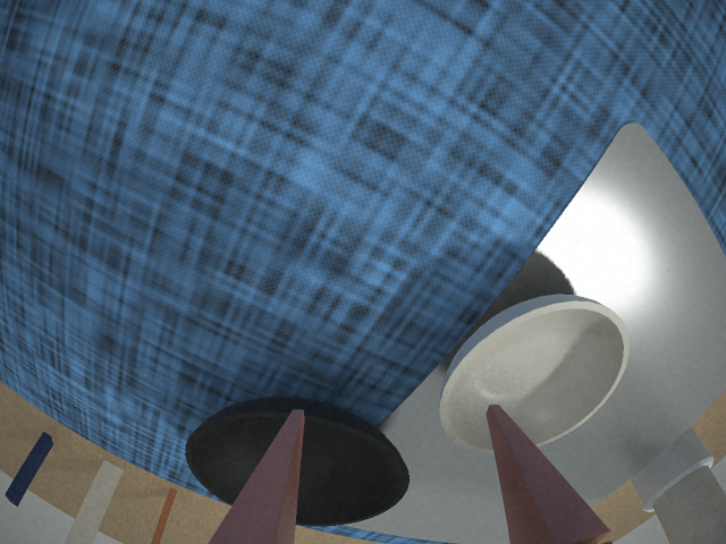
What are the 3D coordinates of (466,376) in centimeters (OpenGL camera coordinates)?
(4.3, -4.4, -14.4)

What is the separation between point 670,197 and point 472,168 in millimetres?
94

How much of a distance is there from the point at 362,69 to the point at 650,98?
4.27 inches

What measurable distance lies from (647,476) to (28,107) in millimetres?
509

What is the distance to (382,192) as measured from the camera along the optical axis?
0.116 meters

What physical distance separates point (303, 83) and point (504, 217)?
80mm

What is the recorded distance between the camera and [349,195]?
11.6 centimetres

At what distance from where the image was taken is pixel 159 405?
164 millimetres

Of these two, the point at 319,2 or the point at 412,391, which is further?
the point at 412,391

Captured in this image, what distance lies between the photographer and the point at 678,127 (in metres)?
0.100

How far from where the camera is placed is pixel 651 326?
0.144 metres

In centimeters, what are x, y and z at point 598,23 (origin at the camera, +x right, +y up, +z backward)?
(8.1, 8.5, -8.6)

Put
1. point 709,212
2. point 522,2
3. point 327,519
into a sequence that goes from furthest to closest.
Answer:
point 327,519 → point 709,212 → point 522,2

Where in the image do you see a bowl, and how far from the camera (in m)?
[534, 370], 0.147 m

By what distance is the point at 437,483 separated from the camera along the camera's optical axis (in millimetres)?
195

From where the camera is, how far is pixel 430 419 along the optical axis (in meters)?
0.165

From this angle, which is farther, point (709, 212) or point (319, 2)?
point (709, 212)

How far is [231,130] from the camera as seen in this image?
10.6cm
